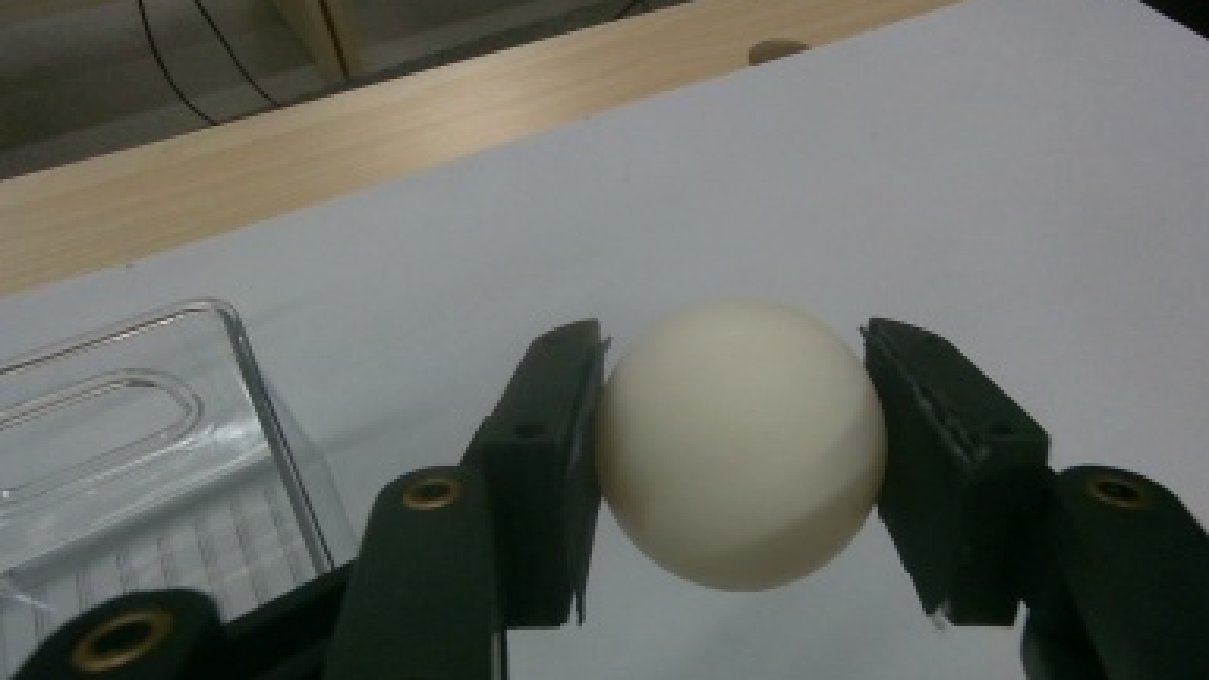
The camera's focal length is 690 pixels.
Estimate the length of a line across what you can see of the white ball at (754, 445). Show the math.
Actual span ≈ 3.6 cm
Opposite edges: (596, 445), (883, 445)
Span in pixels = 883 − 596 = 287 px
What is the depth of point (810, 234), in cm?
30.4
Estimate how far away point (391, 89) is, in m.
0.36
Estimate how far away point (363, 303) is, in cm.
25.9
